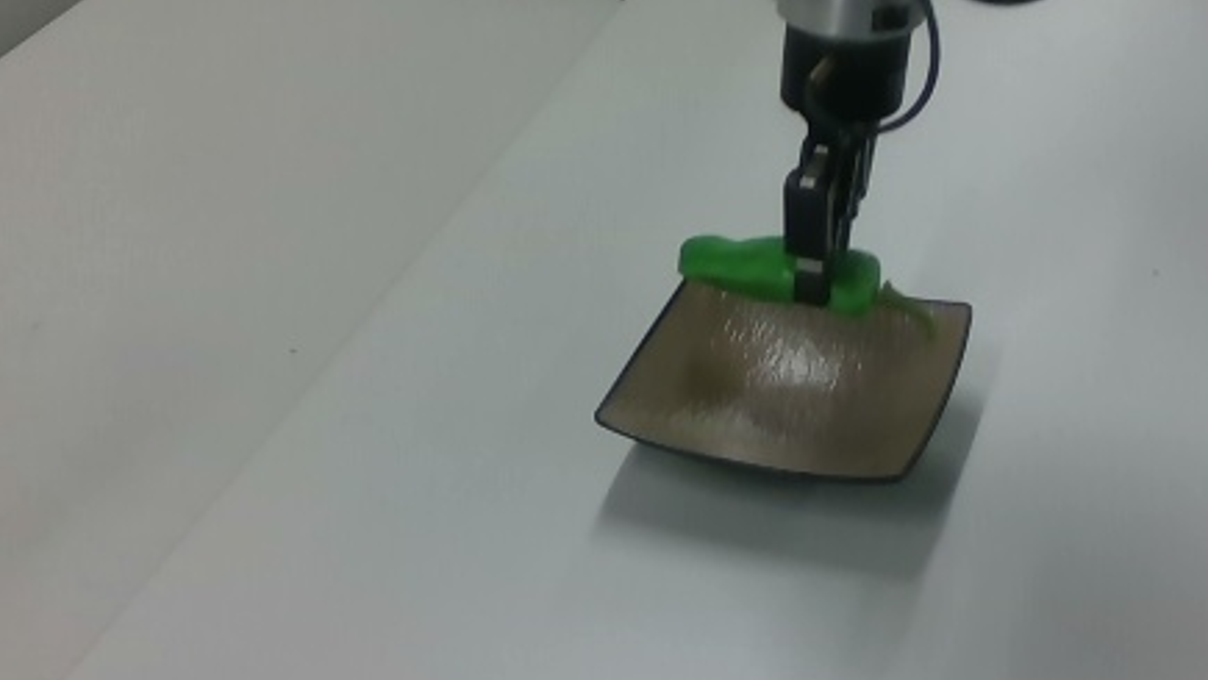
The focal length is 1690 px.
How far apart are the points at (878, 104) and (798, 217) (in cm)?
8.2
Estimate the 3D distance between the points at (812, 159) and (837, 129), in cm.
2.3
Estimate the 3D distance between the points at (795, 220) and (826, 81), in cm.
8.4
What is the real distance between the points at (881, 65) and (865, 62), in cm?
1.2
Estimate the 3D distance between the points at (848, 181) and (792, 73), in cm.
7.6
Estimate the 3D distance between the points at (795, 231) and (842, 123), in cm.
7.1
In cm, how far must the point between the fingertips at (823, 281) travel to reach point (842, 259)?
2.4
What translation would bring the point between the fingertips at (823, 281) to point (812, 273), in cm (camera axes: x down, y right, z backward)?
-0.3, -1.2, 4.0
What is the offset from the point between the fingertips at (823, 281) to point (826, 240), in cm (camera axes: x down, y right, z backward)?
-2.1, -0.9, 7.8
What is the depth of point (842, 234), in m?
1.10
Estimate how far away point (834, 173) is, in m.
1.02
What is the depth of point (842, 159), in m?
1.02
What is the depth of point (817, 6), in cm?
96.7
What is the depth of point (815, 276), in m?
1.06
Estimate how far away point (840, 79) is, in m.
0.99
